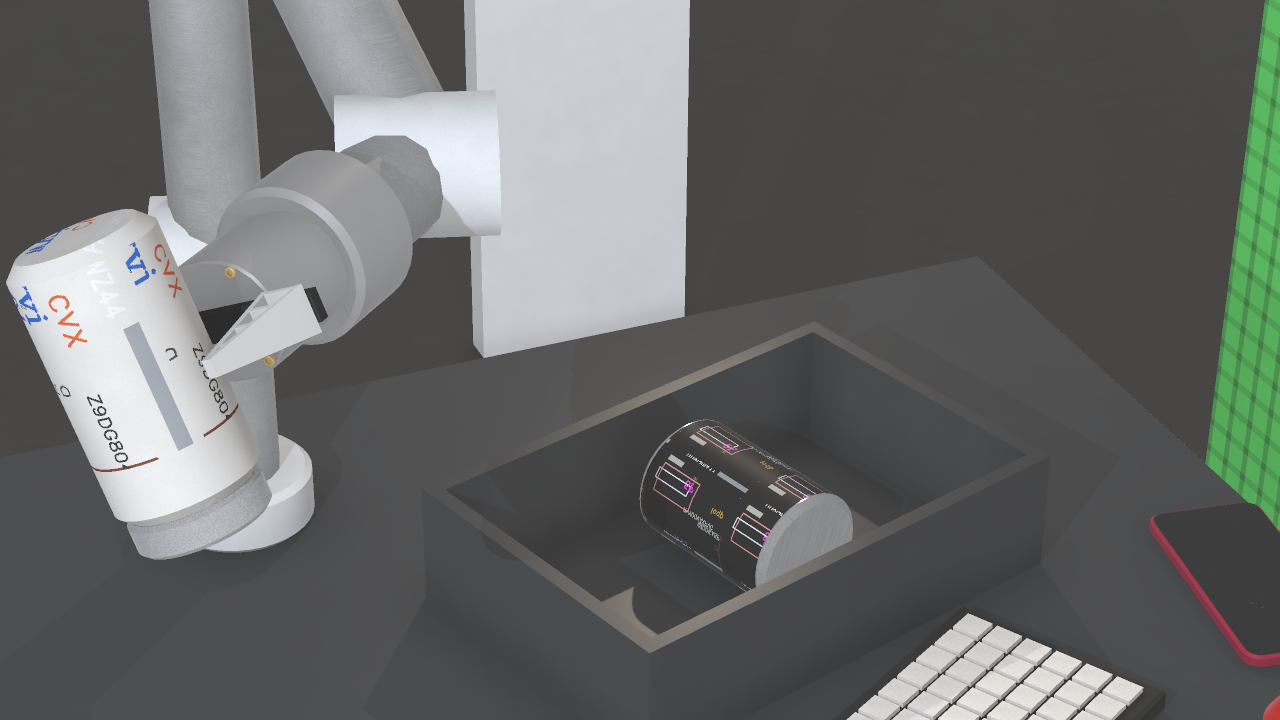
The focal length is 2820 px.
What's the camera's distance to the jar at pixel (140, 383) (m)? The jar at pixel (140, 383) sits about 1.09 m away.
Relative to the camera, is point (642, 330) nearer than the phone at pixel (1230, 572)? no
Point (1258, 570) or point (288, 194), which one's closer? Point (288, 194), it seems.
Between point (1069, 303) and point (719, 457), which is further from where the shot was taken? The farther one is point (1069, 303).
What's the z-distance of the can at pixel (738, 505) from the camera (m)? Around 1.58 m.
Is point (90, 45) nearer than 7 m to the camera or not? yes
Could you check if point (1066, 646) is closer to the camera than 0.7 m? no
